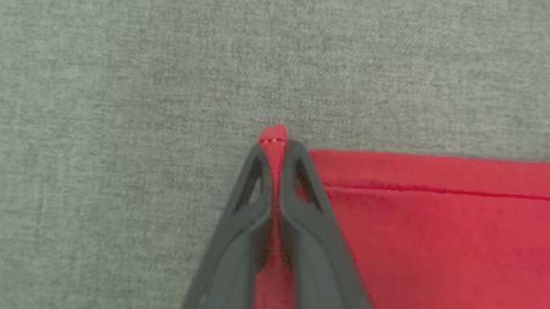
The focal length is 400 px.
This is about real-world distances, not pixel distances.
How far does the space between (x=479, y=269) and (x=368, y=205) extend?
0.100ft

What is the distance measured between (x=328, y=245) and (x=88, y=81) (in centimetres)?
7.0

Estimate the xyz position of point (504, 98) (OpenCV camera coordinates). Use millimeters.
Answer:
(57, -14, 97)

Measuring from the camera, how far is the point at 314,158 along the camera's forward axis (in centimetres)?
9.6

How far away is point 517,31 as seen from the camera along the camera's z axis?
0.321 ft

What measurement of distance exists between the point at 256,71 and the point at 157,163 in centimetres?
3.3

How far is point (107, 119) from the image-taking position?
0.318ft

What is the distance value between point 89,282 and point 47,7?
0.070m

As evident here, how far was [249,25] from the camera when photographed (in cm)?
9.8

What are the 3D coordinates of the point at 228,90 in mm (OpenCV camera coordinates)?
(-12, -16, 97)

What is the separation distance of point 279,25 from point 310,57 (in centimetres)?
1.1

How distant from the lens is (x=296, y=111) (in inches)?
3.80

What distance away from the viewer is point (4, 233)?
3.80 inches

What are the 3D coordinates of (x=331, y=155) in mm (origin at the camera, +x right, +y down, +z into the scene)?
(13, 0, 97)

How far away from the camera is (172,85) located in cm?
9.7

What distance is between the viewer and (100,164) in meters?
0.097

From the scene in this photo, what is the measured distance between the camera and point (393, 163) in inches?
3.82

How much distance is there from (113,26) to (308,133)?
2.23 inches
